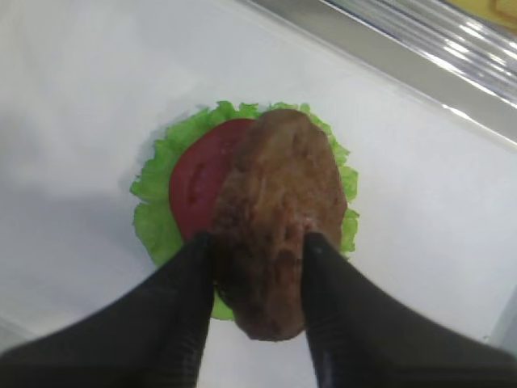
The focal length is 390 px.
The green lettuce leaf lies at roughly 8.2 inches from the camera.
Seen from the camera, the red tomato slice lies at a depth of 8.0 inches.
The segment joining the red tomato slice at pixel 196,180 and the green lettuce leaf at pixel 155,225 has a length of 1.3 inches.
